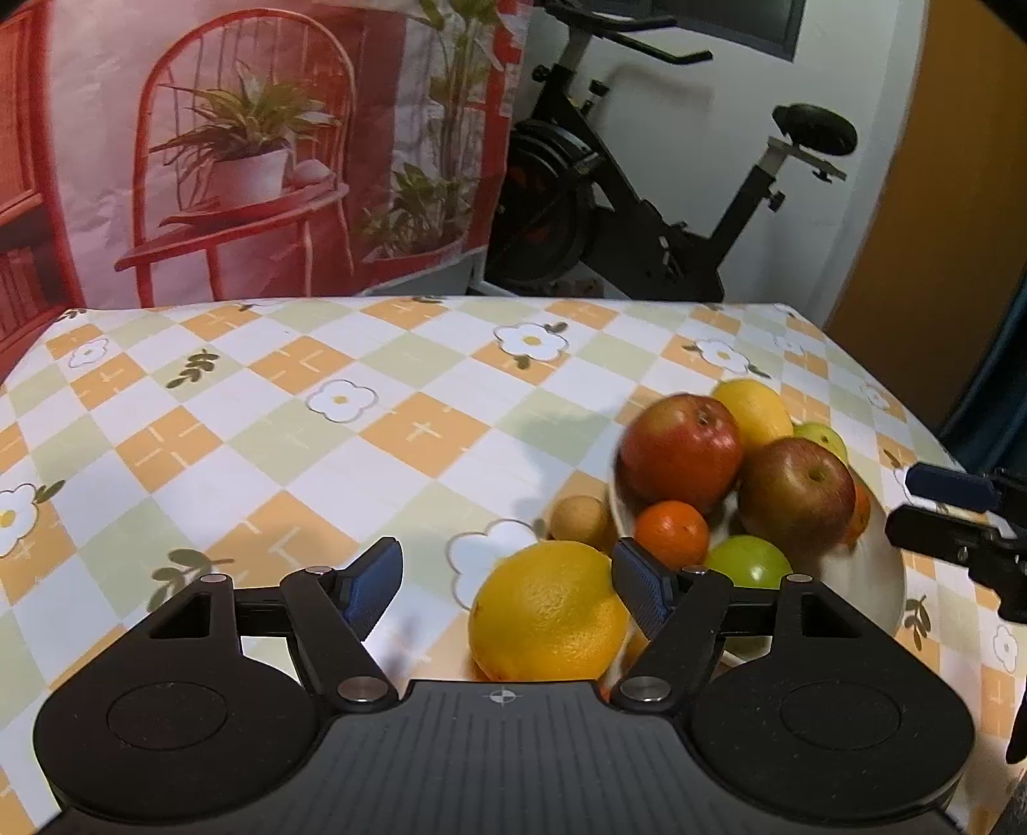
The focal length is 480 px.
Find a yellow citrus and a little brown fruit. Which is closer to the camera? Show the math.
Yellow citrus: at (755, 412), depth ~ 24.2 cm
Little brown fruit: at (581, 521), depth ~ 21.1 cm
Compare the depths: 21.1 < 24.2
Closer: little brown fruit
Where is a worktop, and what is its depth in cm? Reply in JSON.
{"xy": [270, 412], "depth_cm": 26.2}
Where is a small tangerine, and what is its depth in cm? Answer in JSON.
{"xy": [673, 530], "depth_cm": 19.8}
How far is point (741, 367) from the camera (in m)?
0.39
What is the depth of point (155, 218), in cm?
49.7
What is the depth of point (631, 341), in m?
0.39
